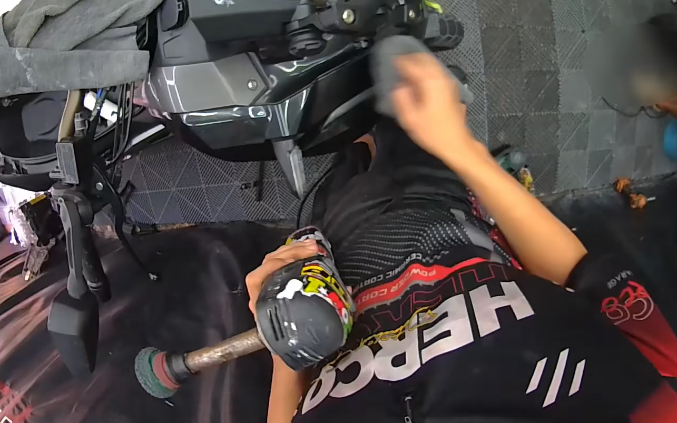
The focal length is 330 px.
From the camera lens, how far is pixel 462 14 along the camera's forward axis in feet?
3.653

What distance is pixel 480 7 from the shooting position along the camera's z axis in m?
1.087

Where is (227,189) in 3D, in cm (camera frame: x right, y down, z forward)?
(-54.2, -9.8, 152.1)

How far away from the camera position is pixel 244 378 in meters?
0.687

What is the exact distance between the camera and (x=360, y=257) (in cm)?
39.8

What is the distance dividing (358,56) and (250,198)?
1224 mm

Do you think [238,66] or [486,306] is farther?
[238,66]

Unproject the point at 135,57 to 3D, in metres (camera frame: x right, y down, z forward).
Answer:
(-0.249, -0.181, 0.306)

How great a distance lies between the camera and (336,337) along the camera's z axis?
24.1cm

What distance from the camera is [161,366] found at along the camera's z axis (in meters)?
0.246

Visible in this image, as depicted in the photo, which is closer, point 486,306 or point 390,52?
point 486,306

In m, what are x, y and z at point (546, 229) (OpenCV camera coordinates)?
(0.237, 0.027, 0.316)

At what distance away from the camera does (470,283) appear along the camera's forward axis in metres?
0.280

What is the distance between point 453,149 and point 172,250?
4.365ft

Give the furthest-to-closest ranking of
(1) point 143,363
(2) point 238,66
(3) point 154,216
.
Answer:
1. (3) point 154,216
2. (2) point 238,66
3. (1) point 143,363

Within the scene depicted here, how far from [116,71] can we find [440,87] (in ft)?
1.312

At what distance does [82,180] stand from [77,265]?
0.360 feet

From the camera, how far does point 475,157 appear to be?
1.163 feet

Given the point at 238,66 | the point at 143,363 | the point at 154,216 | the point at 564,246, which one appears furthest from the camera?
the point at 154,216

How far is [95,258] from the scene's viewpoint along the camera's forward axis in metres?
0.384

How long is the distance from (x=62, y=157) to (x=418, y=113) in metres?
0.433

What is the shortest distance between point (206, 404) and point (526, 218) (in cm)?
76.3

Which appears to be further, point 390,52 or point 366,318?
point 390,52
